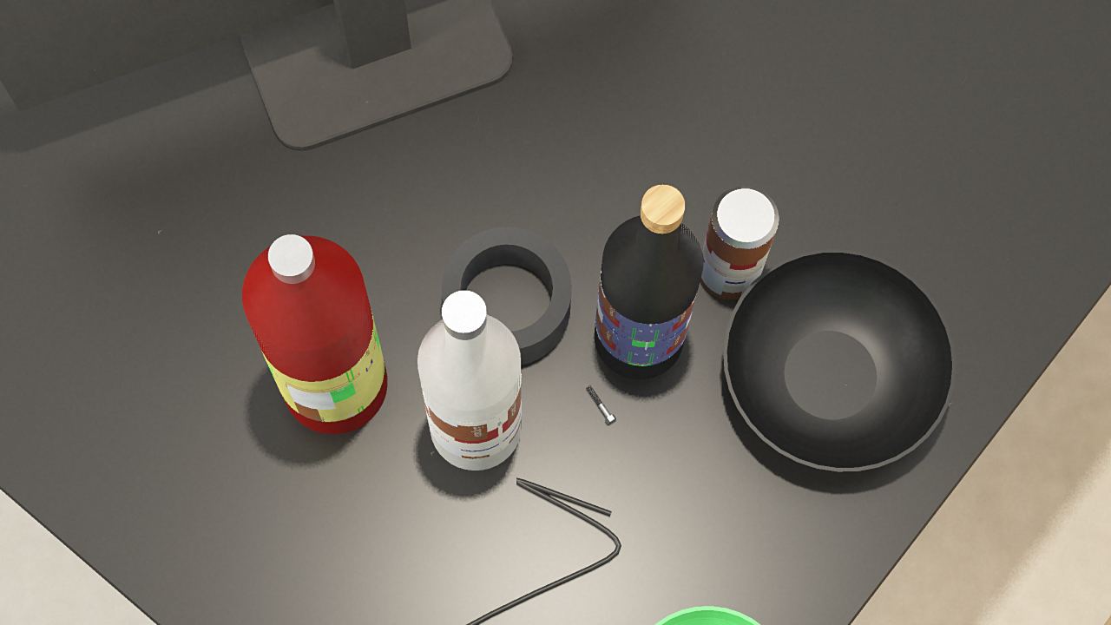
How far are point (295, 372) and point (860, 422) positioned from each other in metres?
0.479

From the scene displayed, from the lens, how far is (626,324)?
1.447 metres

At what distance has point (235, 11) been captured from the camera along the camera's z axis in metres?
1.537

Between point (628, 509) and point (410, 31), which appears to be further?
point (410, 31)

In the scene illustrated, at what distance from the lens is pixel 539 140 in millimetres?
1642

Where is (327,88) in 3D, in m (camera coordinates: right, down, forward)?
(-0.199, -0.196, 1.644)

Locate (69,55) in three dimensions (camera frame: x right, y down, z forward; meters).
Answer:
(-0.388, -0.204, 1.500)

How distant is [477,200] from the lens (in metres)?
1.624

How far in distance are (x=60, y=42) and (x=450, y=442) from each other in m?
0.438

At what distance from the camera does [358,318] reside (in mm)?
1345

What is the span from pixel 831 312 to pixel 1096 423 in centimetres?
106.0

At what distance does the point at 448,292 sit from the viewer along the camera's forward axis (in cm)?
154.6

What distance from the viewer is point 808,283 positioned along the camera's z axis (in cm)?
157.8

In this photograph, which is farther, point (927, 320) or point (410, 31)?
point (410, 31)

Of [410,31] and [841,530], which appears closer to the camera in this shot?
[841,530]

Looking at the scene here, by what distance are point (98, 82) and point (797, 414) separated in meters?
0.641

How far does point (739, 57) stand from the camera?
5.479 feet
